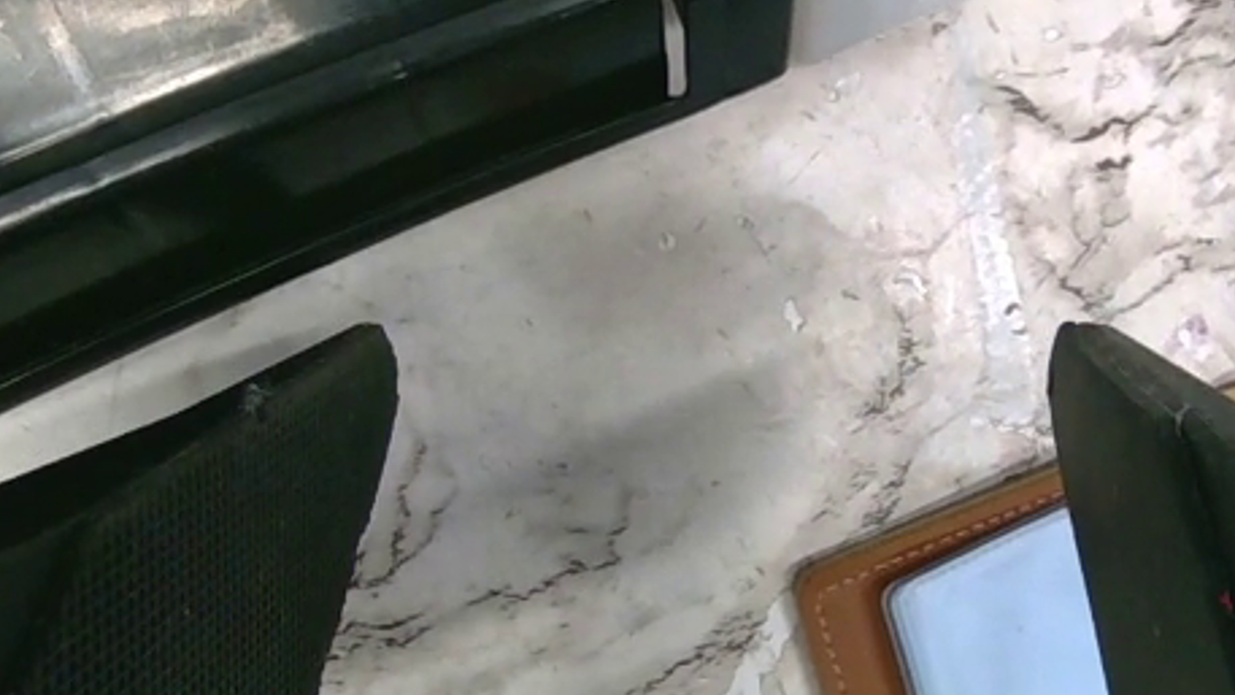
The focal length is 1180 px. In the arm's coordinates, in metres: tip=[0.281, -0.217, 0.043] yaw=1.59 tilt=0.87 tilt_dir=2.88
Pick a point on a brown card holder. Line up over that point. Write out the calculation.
Brown card holder: at (841, 582)
Where the gripper would land: (661, 314)
Gap right in the image ≈ 0.029 m
Gap up in the image ≈ -0.045 m
Image right, in the arm's axes = (cos(yaw), sin(yaw)) = (cos(1.59), sin(1.59)) = (-0.019, 1.000)
Image up, in the arm's axes = (-sin(yaw), cos(yaw)) = (-1.000, -0.019)
Move = gap right × image right + gap up × image up = 0.029 × (-0.019, 1.000) + (-0.045) × (-1.000, -0.019) = (0.044, 0.030) m
Goal = tip + move = (0.281, -0.217) + (0.044, 0.030) = (0.325, -0.187) m
Length of the move = √(0.044² + 0.030²) = 0.053 m
Lined up to begin with (within 0.02 m)? 0.053 ≥ 0.02, so no
